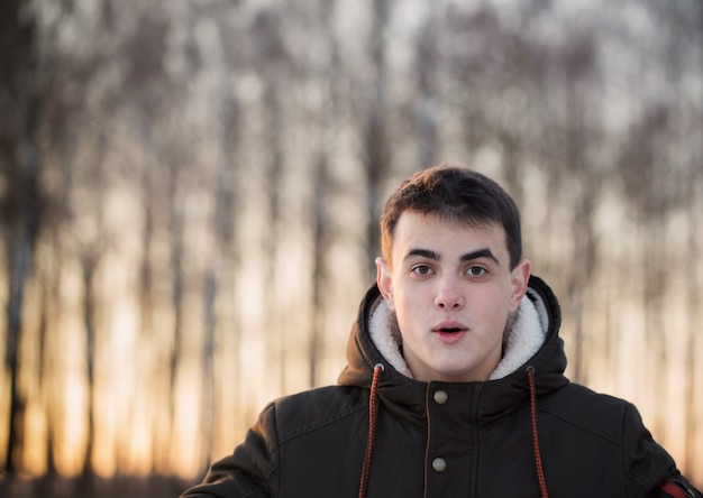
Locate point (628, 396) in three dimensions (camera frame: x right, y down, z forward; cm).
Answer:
(630, 336, 2062)

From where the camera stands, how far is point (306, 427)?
10.8 ft

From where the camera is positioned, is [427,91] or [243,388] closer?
[427,91]

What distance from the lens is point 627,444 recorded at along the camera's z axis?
3.10 meters

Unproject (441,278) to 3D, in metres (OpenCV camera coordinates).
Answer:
(0.32, 0.10, 3.16)

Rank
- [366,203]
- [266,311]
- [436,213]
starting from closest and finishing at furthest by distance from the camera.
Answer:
[436,213], [366,203], [266,311]

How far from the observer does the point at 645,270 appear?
20234mm

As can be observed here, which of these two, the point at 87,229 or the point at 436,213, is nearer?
the point at 436,213

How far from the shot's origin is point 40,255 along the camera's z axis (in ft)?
65.9

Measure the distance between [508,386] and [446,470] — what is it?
36cm

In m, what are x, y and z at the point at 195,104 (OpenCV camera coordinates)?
(-3.39, -3.14, 19.75)

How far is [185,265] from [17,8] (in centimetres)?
638

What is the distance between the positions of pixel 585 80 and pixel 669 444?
8.49 m

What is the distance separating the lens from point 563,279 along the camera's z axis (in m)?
19.4

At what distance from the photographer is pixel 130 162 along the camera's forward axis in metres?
20.2

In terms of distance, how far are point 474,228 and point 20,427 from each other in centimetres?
1611

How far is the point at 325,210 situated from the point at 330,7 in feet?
13.5

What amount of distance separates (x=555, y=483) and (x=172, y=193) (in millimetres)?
17863

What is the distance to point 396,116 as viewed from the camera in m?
17.3

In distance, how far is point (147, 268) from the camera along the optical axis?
20922 mm

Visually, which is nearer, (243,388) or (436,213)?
(436,213)

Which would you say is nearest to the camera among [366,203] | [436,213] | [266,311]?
[436,213]

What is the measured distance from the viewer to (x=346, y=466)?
319 centimetres
